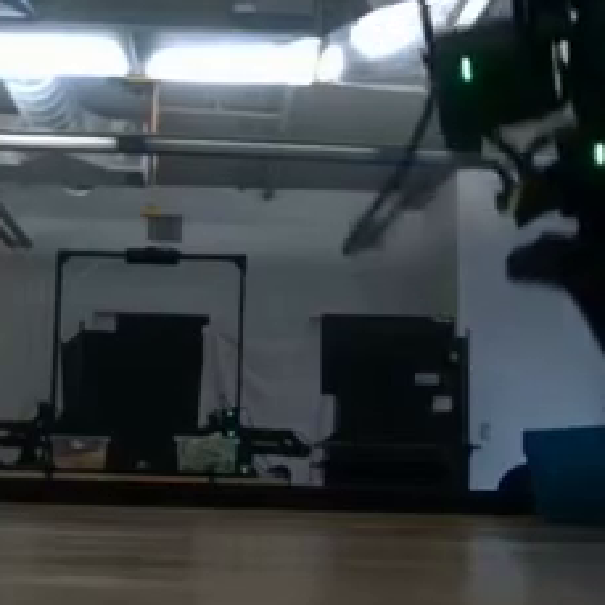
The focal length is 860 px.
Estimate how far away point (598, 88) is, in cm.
48.1
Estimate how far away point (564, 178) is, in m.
0.524
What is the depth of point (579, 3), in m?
0.518
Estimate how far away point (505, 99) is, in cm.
49.7
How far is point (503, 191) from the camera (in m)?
0.546
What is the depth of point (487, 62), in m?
0.495
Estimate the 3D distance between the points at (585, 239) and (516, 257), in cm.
3.7
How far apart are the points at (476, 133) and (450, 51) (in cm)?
5.0
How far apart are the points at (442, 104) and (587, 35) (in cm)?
8.3
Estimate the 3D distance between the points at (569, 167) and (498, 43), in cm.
8.7
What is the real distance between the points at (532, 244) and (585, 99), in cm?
8.8
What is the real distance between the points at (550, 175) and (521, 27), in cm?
9.1
